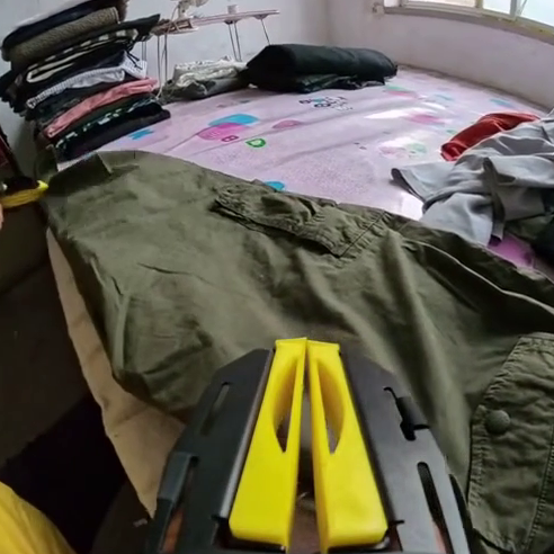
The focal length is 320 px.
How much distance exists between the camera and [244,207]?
1.326 feet

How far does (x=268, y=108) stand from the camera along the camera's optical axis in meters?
0.965

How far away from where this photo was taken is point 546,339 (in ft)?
0.690

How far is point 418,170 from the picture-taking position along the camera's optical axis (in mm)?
514

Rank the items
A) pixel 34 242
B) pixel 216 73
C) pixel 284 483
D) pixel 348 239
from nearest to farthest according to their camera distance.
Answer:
pixel 284 483
pixel 348 239
pixel 216 73
pixel 34 242

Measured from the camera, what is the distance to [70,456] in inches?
15.40

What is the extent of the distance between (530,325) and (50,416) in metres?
1.531

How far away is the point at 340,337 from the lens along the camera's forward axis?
239 millimetres

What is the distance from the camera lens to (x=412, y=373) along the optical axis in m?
0.214

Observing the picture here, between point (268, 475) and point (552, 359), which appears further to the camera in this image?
point (552, 359)

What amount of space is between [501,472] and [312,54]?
1.376m

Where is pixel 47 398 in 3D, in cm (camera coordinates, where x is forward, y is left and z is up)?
(111.6, 102.0, -47.6)

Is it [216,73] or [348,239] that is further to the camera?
[216,73]

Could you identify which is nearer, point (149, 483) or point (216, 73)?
point (149, 483)

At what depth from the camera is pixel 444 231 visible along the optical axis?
1.053 feet

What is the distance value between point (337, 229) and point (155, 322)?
0.666 feet

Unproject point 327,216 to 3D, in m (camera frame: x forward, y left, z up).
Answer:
(0.348, -0.055, 0.067)

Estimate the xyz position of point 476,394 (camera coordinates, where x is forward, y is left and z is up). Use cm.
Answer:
(19.9, -15.2, -8.4)

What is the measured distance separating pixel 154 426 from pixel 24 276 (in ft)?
7.533

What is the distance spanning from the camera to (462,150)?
60.4cm

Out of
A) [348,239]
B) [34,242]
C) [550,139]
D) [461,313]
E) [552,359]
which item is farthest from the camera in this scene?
[34,242]

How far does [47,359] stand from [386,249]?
1.602m

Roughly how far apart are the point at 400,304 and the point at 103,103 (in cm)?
106.1
